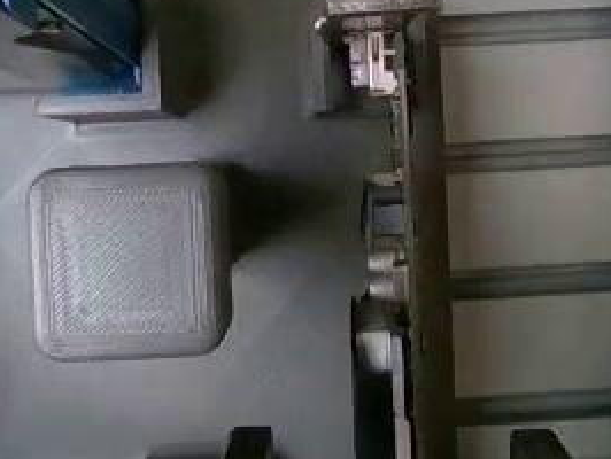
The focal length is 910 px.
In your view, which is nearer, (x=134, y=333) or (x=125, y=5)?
(x=134, y=333)

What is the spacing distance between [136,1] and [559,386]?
17.1 centimetres

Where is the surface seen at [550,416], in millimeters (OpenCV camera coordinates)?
(76, 58, 283)

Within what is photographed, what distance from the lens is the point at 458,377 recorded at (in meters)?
0.28

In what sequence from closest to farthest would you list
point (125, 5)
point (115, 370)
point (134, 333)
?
point (134, 333) → point (125, 5) → point (115, 370)

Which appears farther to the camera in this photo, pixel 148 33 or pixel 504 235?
pixel 504 235

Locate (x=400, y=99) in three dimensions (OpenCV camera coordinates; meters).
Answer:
(0.020, -0.028, 0.191)

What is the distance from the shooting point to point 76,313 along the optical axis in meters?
0.13

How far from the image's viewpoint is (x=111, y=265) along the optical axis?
0.13 meters

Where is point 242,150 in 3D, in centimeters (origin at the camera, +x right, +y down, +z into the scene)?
(-1.9, -2.4, 27.3)

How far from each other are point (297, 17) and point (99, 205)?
0.504 ft

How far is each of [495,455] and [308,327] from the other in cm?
7.1

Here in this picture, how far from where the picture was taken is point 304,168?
0.27 metres

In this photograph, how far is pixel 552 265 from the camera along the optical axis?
0.918 feet

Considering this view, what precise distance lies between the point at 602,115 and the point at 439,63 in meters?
0.05

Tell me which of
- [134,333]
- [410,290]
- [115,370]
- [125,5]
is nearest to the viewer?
[134,333]

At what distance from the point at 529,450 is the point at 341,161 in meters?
0.14

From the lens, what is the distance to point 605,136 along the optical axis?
0.28 meters

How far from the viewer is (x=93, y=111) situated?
0.23 metres

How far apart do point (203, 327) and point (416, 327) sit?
0.08m

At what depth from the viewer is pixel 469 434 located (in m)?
0.28

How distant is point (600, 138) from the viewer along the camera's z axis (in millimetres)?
277

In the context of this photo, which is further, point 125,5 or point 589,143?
point 589,143
